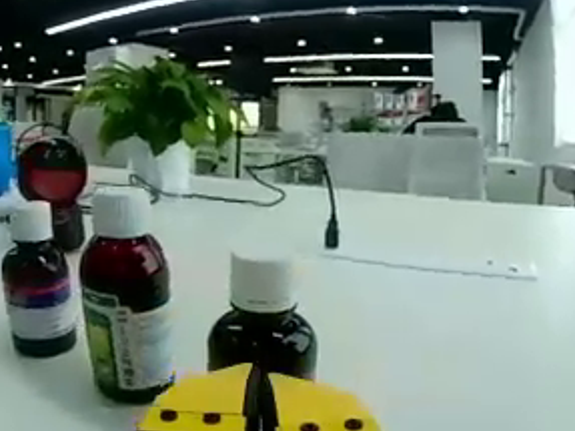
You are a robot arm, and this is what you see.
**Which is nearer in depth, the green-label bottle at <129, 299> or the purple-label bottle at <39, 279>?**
The green-label bottle, by the look of it.

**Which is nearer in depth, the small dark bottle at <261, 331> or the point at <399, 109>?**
The small dark bottle at <261, 331>, by the look of it.

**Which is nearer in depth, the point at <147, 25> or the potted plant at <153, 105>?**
The potted plant at <153, 105>, by the look of it.

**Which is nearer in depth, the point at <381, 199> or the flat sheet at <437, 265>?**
The flat sheet at <437, 265>, by the look of it.

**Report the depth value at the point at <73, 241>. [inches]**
Estimated at 18.2 in.

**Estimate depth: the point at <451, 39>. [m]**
Maybe 4.773 m.

